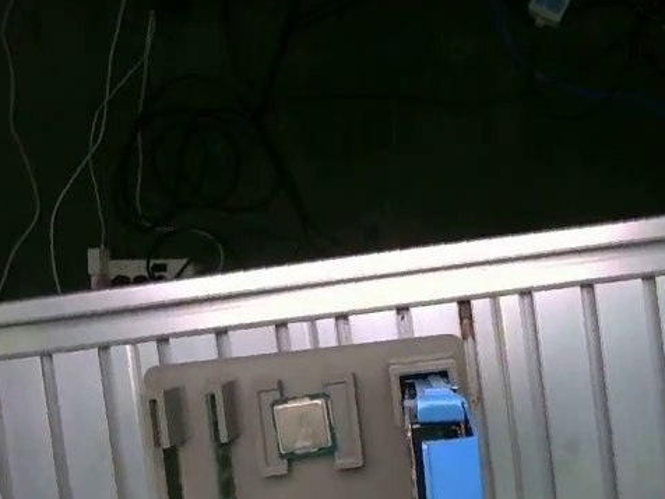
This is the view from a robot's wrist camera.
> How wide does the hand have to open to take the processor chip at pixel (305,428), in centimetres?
Approx. 3.5 cm.
